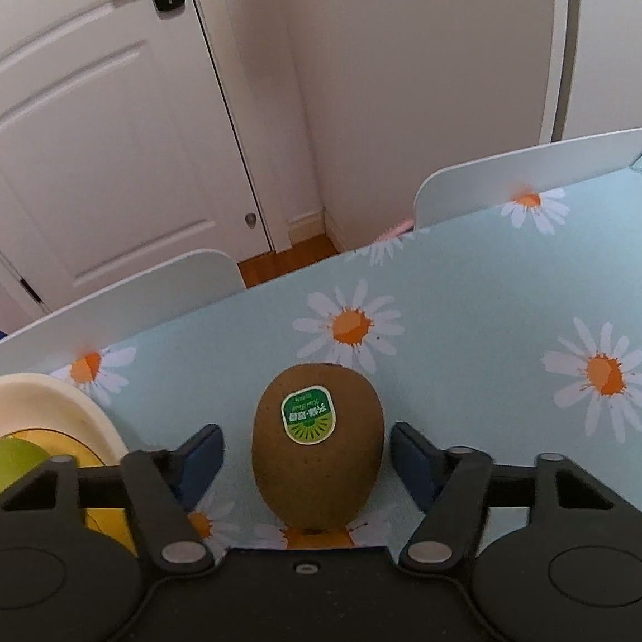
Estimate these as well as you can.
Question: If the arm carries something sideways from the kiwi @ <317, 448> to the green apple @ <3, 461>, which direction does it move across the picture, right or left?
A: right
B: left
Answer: B

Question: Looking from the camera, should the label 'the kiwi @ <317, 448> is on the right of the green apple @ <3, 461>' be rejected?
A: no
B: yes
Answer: A

